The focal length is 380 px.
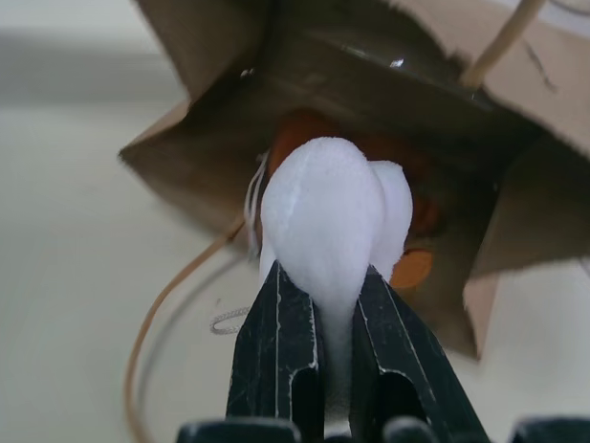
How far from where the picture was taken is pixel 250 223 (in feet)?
0.679

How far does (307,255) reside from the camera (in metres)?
0.072

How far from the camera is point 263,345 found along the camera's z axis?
0.061 m

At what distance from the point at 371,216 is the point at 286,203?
0.018m

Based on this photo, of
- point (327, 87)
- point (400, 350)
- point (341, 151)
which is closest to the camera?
point (400, 350)

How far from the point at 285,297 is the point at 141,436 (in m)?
0.124

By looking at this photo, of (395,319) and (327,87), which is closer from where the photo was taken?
(395,319)

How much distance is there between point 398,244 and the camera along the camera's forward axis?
10.5cm

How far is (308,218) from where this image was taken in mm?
75

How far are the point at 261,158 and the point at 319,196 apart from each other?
6.07 inches

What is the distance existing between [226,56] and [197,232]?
0.315 ft

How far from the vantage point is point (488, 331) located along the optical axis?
20.3cm

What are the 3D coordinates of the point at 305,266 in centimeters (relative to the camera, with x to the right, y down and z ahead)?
(0.2, 0.8, 7.1)

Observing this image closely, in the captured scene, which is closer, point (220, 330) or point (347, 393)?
point (347, 393)

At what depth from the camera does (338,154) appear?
0.276 ft

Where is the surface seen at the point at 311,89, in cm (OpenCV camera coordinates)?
(1.1, -8.7, 24.9)

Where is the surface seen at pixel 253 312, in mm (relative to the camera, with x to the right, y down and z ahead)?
(-7, 16, 66)

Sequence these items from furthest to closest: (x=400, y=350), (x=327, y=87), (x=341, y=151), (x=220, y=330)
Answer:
(x=327, y=87) > (x=220, y=330) > (x=341, y=151) > (x=400, y=350)

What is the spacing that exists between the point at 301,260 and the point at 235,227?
0.137 m

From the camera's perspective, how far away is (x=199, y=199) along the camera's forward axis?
0.679 feet

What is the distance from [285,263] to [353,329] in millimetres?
18

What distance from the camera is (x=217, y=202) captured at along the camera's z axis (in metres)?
0.208

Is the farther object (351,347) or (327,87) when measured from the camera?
(327,87)
